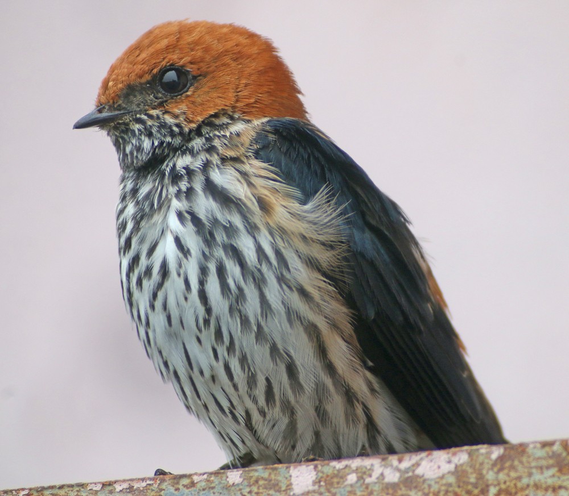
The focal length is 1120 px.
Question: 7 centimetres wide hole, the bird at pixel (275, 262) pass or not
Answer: yes

